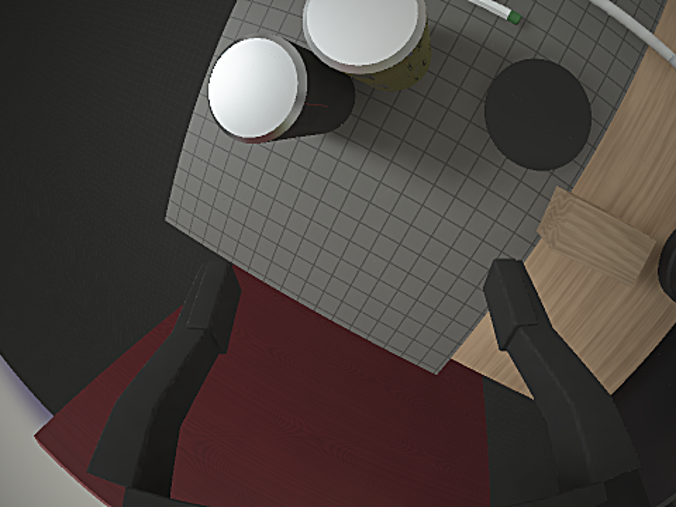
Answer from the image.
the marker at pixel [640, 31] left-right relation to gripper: right
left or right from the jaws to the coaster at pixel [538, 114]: right
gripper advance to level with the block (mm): 92
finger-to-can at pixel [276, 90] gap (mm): 120
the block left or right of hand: right
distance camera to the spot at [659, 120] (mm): 227
